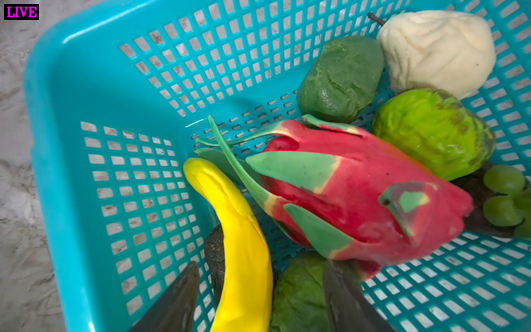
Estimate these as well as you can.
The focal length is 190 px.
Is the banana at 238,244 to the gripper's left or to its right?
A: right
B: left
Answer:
B: left
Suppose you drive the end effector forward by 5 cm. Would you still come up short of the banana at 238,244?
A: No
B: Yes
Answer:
A: No
